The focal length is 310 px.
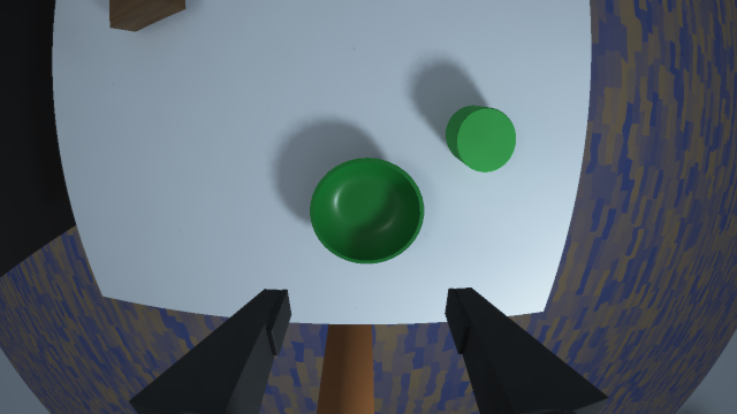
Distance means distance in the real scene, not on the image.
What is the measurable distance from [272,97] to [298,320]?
204 mm

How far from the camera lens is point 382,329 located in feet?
3.642

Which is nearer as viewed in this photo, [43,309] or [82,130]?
[82,130]

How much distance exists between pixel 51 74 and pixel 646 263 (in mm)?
2204

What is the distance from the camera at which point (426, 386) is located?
1252 mm

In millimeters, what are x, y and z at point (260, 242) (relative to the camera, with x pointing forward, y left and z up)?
(253, 92, -30)

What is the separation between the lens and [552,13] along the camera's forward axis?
0.185 meters

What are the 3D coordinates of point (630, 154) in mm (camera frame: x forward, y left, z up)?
(869, -990, 198)

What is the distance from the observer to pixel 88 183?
230 millimetres

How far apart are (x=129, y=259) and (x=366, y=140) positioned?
0.912ft

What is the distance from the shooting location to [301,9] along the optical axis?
188mm

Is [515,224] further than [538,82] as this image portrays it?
Yes

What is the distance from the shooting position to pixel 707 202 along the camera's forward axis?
0.944 m

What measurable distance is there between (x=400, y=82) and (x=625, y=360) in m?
2.229

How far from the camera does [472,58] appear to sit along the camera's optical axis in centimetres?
20.2

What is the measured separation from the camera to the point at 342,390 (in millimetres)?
408

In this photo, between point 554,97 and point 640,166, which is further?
point 640,166

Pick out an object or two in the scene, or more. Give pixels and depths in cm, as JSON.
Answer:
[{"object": "cylinder", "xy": [480, 137], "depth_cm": 19.5}, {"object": "block", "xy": [141, 13], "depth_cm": 15.4}, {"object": "bowl", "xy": [366, 211], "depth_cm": 23.9}]
